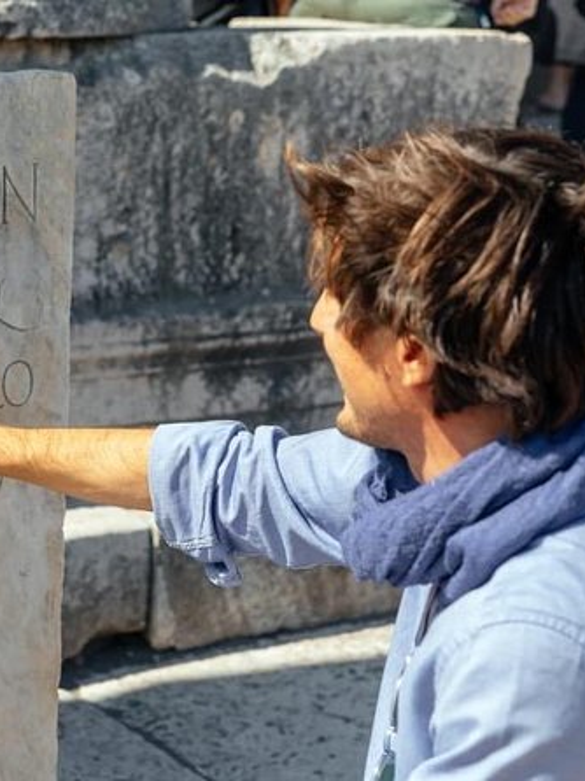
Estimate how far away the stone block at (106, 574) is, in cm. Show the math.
Opposite edges: (78, 506), (74, 657)
Actual size ≈ 29.9 cm
Size in pixels = √((78 − 74)² + (657 − 506)²) = 151 px
Focal length ≈ 2110 px
Depth = focal length × actual size / size in pixels = 2110 × 29.9 / 151 = 417.8 cm
